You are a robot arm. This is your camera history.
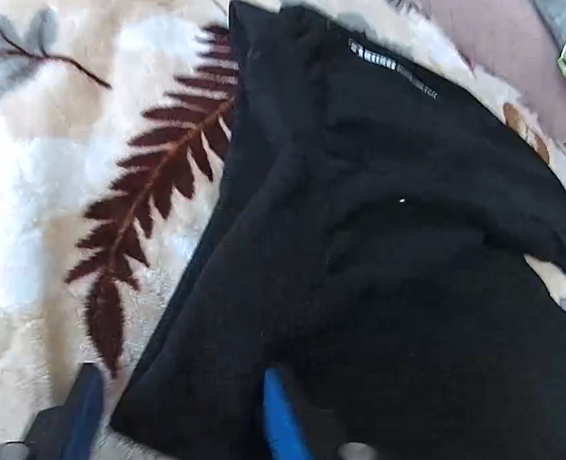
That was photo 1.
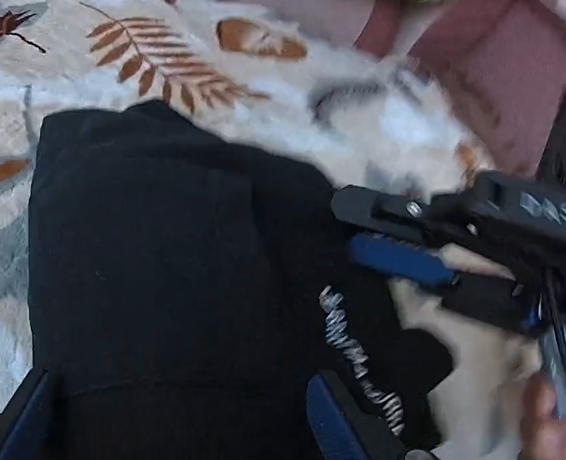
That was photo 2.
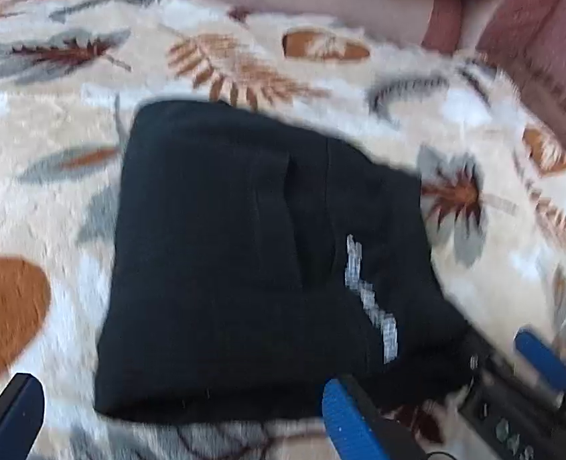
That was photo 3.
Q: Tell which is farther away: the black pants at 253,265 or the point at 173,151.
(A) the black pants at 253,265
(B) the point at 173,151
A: B
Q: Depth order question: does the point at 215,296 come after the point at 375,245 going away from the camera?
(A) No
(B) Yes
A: A
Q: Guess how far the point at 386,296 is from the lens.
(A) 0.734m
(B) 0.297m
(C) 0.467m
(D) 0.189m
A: D
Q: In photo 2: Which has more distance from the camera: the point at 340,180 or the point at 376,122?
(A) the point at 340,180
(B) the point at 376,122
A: B
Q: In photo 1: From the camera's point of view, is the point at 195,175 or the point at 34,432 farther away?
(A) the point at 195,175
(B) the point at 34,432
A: A
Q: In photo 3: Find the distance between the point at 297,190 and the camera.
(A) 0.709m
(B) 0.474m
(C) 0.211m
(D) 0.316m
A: C
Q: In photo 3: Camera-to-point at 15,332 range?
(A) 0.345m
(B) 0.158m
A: B
